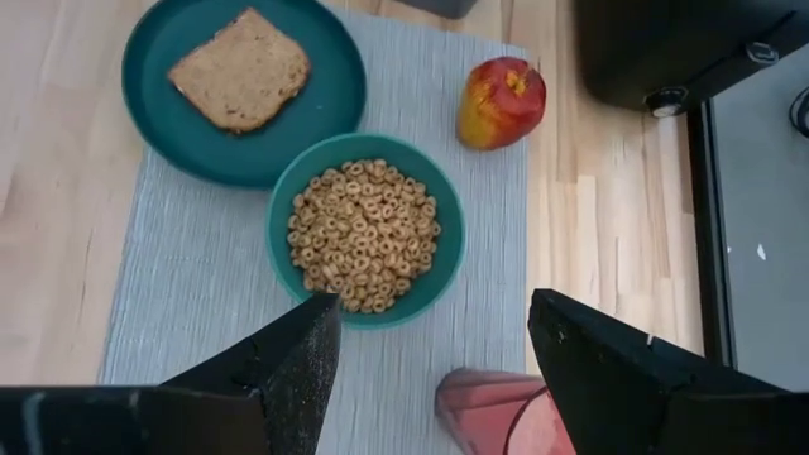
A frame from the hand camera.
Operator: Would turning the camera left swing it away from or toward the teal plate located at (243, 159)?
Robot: toward
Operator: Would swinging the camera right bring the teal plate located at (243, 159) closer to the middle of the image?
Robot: no
